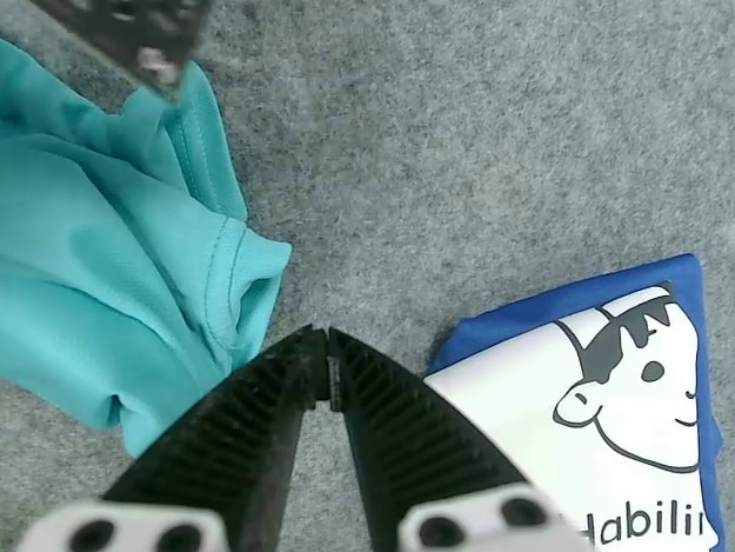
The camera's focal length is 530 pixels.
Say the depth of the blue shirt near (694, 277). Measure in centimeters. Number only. 26.4
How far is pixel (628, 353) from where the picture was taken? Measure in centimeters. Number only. 22.9
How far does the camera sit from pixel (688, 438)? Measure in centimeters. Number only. 24.3
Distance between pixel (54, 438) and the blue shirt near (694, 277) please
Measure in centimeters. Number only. 30.7
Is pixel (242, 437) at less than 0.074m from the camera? no
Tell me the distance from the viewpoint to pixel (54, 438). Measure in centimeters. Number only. 23.4
